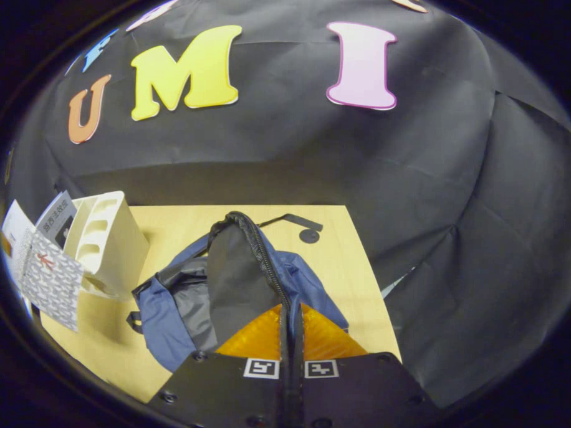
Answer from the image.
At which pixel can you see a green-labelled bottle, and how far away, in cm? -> No green-labelled bottle visible
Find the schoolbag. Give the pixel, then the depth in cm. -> (x=231, y=282), 17.7cm
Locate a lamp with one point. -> Not in view
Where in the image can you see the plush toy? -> Not in view
